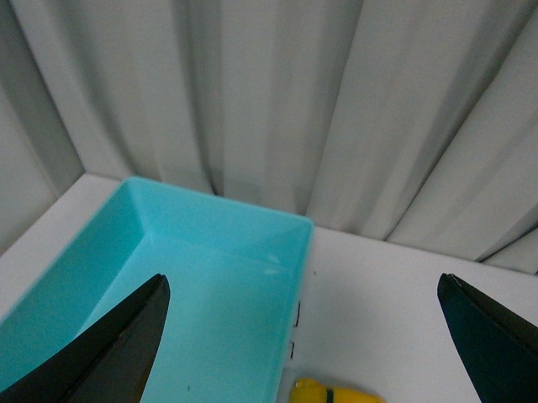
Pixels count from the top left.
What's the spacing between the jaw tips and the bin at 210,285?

approx. 35.4 centimeters

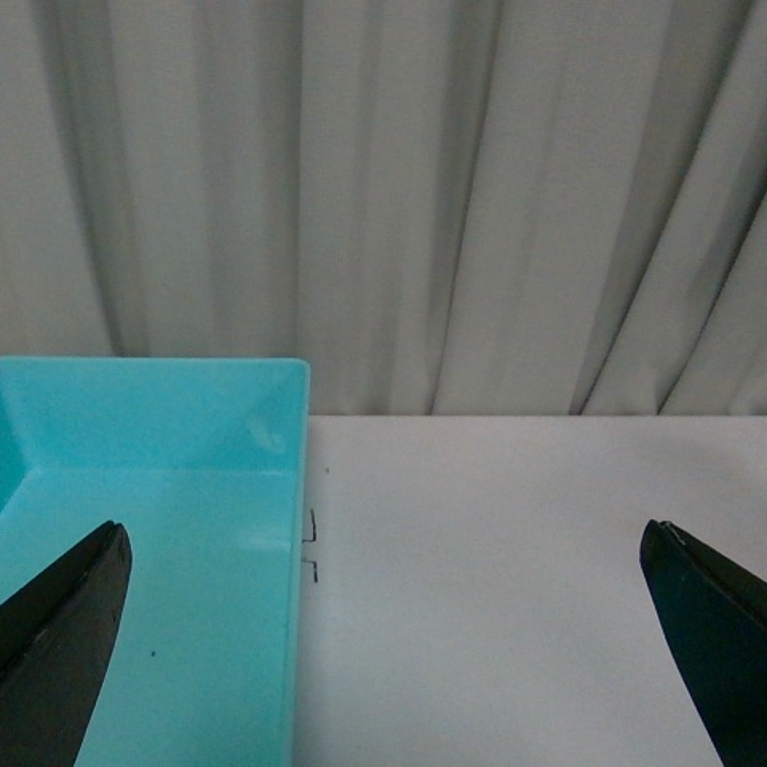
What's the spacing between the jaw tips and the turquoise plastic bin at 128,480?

approx. 43.9 centimeters

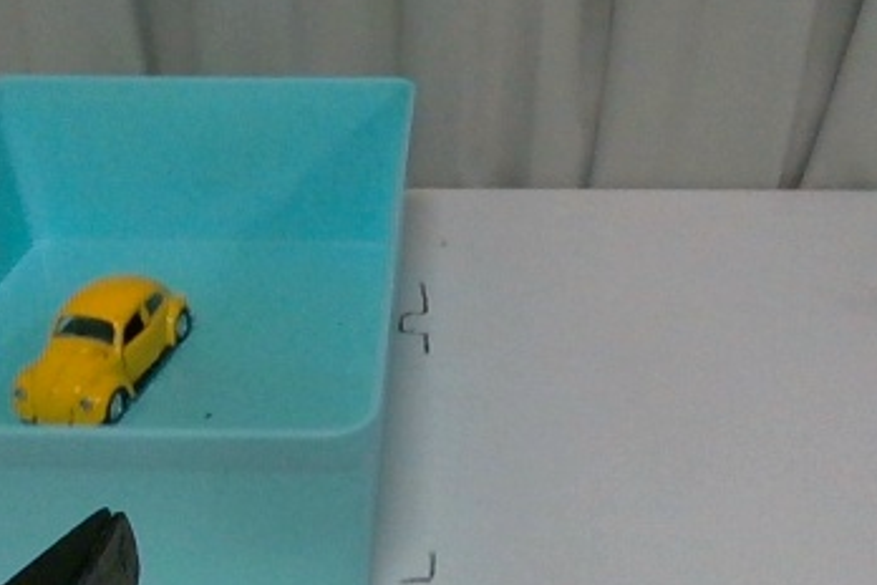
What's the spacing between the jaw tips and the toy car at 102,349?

approx. 36.6 centimeters

